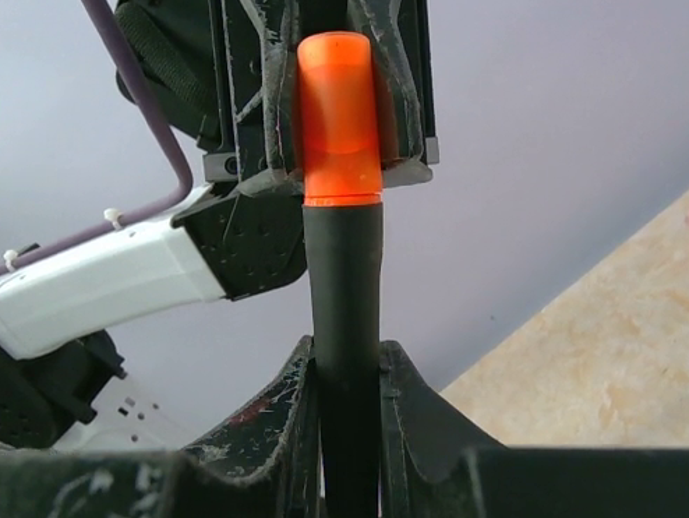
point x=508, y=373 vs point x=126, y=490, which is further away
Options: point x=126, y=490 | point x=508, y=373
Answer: point x=508, y=373
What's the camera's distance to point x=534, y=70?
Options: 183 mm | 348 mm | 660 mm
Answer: 660 mm
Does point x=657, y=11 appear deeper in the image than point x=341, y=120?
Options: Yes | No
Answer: Yes
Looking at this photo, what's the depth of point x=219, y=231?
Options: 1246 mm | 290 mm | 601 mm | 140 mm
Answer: 290 mm
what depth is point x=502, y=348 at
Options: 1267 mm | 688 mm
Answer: 688 mm
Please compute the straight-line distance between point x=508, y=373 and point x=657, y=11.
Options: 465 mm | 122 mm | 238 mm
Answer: 465 mm
